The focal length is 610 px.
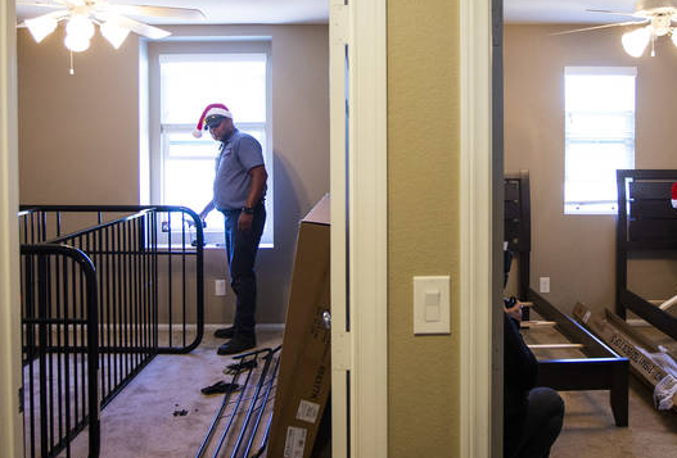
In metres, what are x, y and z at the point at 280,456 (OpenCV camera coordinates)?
(-0.26, 1.05, 3.07)

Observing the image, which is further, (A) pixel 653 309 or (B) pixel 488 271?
(A) pixel 653 309

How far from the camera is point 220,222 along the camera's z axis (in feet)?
18.0

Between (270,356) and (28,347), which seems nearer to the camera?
(28,347)

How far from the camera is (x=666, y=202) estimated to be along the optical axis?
5.23 meters

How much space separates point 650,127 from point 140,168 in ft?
14.8

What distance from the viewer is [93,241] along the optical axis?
4.95m

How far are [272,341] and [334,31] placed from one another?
4017mm

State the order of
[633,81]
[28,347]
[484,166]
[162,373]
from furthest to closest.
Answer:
[633,81] > [162,373] > [28,347] > [484,166]

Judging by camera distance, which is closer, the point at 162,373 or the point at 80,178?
the point at 162,373

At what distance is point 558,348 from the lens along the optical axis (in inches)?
147

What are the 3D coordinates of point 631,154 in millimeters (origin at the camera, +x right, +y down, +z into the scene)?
(2657, -684, 5361)

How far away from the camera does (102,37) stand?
16.6 ft

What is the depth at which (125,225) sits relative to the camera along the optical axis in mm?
4411

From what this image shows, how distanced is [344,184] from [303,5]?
339 centimetres

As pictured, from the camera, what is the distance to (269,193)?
542 centimetres

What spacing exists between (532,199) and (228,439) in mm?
3324

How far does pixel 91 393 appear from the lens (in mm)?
2732

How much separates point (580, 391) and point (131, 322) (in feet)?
11.6

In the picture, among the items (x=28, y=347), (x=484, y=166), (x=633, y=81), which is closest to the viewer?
(x=484, y=166)

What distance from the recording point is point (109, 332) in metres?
4.17

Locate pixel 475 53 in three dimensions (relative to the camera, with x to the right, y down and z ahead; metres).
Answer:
(0.30, -0.38, 1.26)

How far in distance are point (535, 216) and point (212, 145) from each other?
2.96 m
